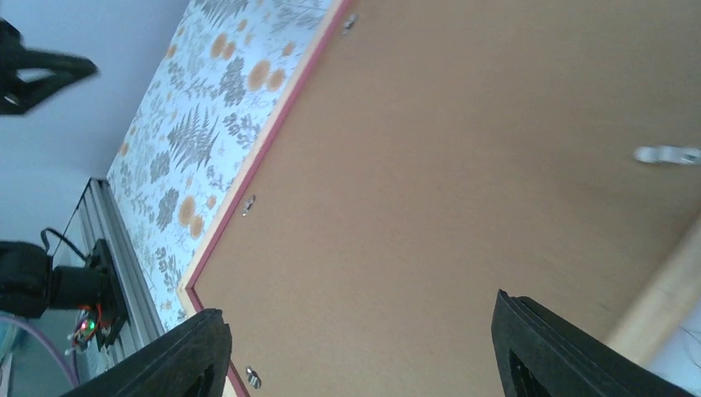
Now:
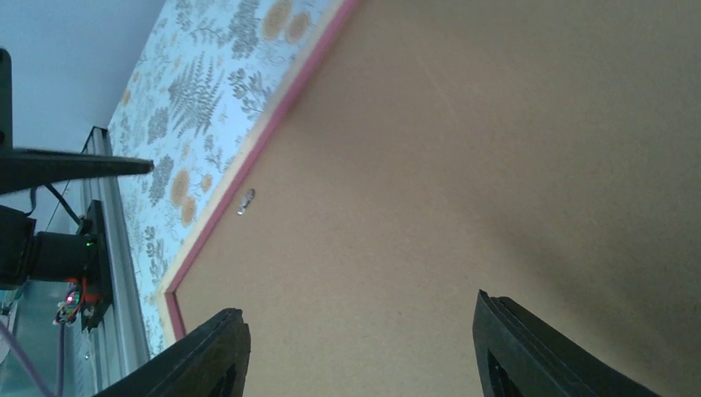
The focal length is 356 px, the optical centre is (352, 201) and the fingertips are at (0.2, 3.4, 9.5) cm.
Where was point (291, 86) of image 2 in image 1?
[276, 120]
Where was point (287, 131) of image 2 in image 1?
[278, 151]
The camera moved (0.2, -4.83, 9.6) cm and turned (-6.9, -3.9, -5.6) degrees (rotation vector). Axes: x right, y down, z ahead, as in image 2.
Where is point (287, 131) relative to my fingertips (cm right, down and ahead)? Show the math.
Same point in image 1: (278, 151)
Lens distortion: small
Corrected for the turn = (278, 151) rotated by (6.9, 3.9, 5.6) degrees = (309, 101)
Disparity in y = 101 - 131 = -30 px
Pixels from centre = 101 - 201 = -100 px
Depth = (focal length * move down - pixels from centre * move ahead) / disparity = (356 * (-4.83) - (-100) * 9.6) / (-30) = (-1719.48 - (-960)) / (-30) = -759.48 / (-30) = 25.3 cm
Right of the camera = (x - centre x) * depth / focal length = (287 - 352) * 25.3 / 356 = -4.6 cm
Down from the camera = (y - centre y) * depth / focal length = (131 - 201) * 25.3 / 356 = -5.0 cm
Offset = (right, down, depth) - fingertips = (-4.6, -5.0, 25.3) - (0.2, 3.4, 9.5) = (-4.8, -8.4, 15.8) cm
Would closing now pinch that exact spot? no
